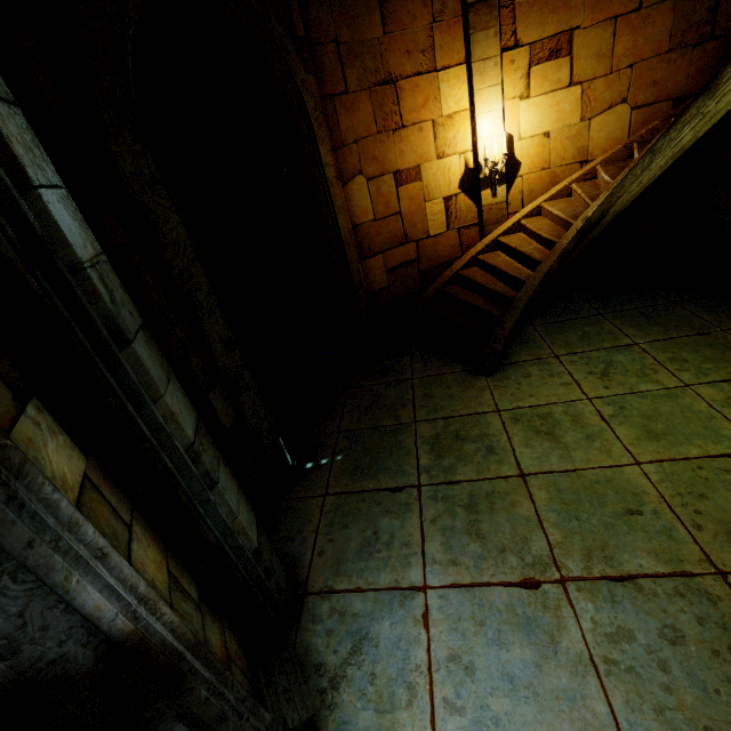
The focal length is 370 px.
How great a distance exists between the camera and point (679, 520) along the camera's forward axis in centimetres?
318

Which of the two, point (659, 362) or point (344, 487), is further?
point (659, 362)

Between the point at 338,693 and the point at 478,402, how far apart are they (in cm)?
357

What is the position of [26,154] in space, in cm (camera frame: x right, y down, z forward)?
(-149, -93, 161)

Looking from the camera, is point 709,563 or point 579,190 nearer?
point 709,563

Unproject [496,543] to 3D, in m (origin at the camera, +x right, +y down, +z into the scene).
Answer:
(1.21, 1.64, 3.38)

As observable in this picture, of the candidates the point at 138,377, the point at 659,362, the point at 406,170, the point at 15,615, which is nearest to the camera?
the point at 15,615

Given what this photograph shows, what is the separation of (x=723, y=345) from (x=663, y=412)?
1.81 meters

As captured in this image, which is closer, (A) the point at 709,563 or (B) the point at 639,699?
(B) the point at 639,699

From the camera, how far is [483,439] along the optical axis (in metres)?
4.53

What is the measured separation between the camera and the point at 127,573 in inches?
60.9

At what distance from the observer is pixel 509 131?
6.57m

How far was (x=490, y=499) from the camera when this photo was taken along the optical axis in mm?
3781

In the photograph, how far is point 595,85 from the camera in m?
6.03

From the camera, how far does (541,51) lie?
5980 mm

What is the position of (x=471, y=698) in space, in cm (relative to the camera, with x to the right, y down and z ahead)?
(72, 228, 250)

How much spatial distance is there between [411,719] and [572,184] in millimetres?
7640

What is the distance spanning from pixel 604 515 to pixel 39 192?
456cm

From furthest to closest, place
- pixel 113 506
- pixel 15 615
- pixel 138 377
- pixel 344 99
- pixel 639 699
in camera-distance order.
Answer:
1. pixel 344 99
2. pixel 639 699
3. pixel 138 377
4. pixel 113 506
5. pixel 15 615

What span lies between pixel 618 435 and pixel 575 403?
0.67 meters

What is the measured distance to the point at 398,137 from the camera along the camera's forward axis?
20.8 feet

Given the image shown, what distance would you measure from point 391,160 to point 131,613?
6.89 metres

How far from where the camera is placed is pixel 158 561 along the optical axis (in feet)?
6.75
